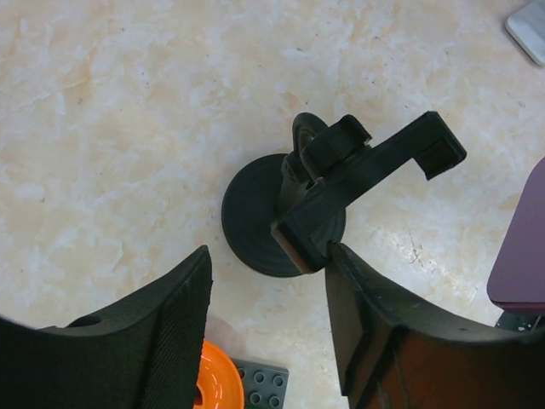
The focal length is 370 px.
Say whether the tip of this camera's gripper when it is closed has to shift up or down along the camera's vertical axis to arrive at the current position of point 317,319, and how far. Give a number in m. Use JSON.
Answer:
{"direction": "down", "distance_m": 0.082}

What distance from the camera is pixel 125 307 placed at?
84 mm

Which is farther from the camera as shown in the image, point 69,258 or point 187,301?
point 69,258

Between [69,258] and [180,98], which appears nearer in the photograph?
[69,258]

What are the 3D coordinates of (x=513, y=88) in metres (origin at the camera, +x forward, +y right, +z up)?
(0.380, 0.251, 0.121)

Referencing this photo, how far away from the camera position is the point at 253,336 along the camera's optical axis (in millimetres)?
318

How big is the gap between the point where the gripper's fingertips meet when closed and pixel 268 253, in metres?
0.173

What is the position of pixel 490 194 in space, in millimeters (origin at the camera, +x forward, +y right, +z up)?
(355, 211, 10)

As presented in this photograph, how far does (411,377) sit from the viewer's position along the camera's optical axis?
0.212 feet

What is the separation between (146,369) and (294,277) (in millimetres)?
271

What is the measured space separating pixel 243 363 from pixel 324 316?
0.080 meters

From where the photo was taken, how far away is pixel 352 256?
130 millimetres

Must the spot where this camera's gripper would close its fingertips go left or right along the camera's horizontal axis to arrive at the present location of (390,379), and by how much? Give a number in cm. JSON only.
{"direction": "right", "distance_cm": 2.4}

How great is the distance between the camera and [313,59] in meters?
0.376

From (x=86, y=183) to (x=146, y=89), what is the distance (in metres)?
0.108

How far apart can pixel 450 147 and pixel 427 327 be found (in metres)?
0.093

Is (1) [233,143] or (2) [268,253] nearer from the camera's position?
(2) [268,253]

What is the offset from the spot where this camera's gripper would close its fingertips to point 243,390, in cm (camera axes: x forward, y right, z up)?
(13.2, -2.3, -12.3)

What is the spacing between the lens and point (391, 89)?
373 millimetres

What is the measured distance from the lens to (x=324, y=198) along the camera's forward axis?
131 mm

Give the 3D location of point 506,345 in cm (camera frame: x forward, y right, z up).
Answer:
(4.4, 2.8, -1.7)

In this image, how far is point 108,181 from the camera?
34.0 cm

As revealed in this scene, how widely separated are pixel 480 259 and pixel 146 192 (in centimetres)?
31.7

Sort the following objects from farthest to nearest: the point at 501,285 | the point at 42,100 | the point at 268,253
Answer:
the point at 42,100 > the point at 268,253 > the point at 501,285

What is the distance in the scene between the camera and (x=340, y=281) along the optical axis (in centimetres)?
11.9

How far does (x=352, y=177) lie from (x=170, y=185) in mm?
244

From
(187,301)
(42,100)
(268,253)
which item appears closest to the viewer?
(187,301)
